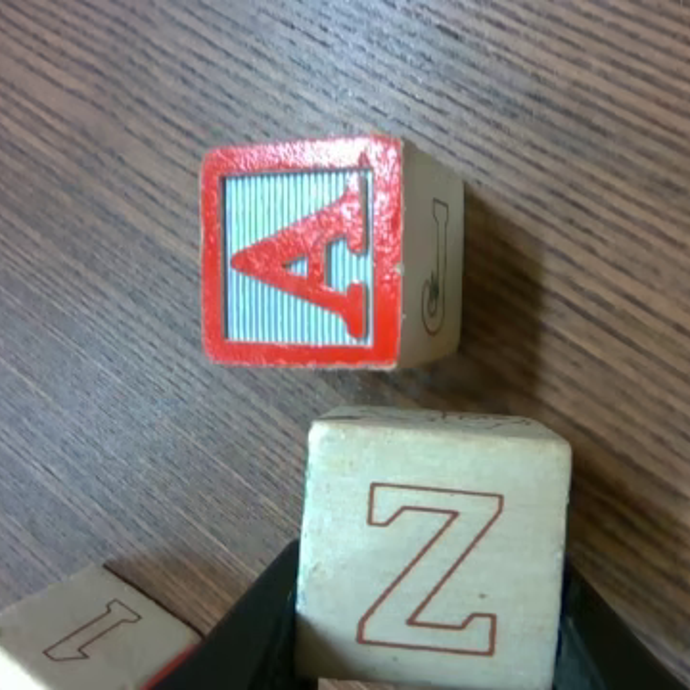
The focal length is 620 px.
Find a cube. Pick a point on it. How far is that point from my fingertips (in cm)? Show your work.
Where the fingertips would meet: pixel (424, 571), depth ≈ 9.5 cm
Cube: pixel (330, 211), depth ≈ 7.9 cm
Ahead = object depth - fingertip depth = 7.9 - 9.5 = -1.6 cm
Right of the fingertips ≈ -1.2 cm
Down from the fingertips ≈ -5.2 cm
Straight-line distance = sqrt(ahead^2 + right^2 + down^2) = sqrt((-1.6)^2 + (-1.2)^2 + (-5.2)^2) = 5.6 cm
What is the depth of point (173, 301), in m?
0.125
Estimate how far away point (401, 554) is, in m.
0.073
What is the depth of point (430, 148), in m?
0.105
